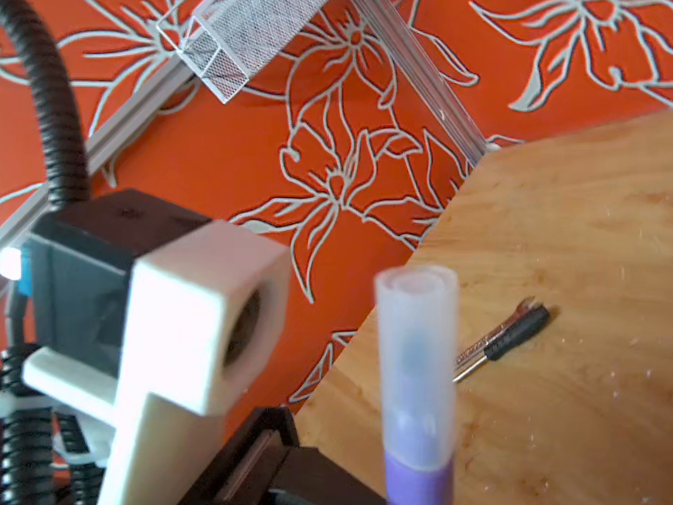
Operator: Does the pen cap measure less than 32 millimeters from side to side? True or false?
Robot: True
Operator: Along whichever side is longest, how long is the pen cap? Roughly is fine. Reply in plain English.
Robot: Probably 39 millimeters.
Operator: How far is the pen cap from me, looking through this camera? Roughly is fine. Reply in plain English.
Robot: The camera is 85 millimeters from the pen cap.
